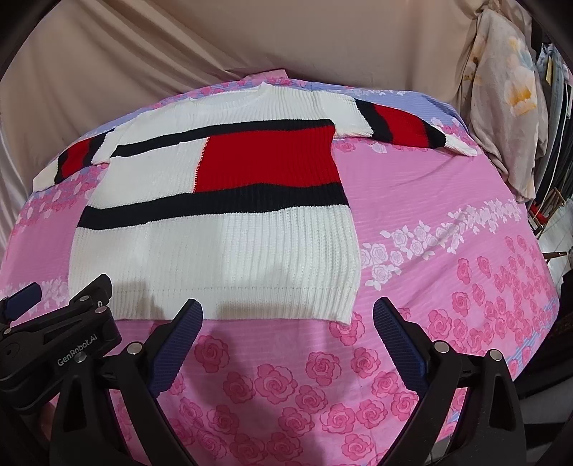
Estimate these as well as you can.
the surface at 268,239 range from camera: 10 in
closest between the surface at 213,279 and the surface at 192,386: the surface at 192,386
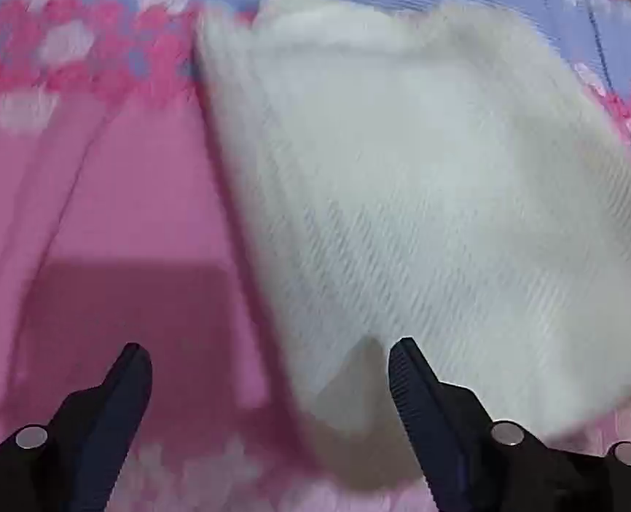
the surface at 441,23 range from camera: 9 in
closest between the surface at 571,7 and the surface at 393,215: the surface at 393,215
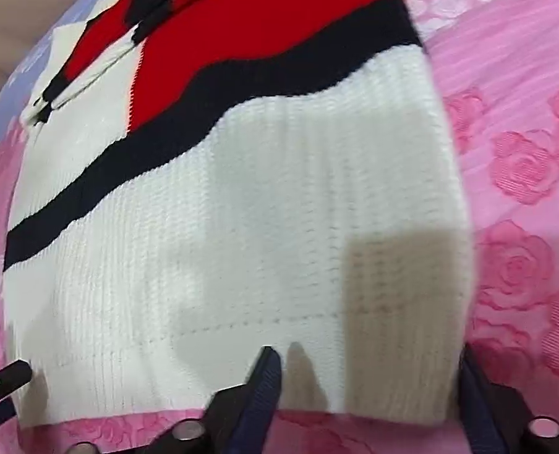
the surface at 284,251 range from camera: 6 in
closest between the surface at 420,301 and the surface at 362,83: the surface at 420,301
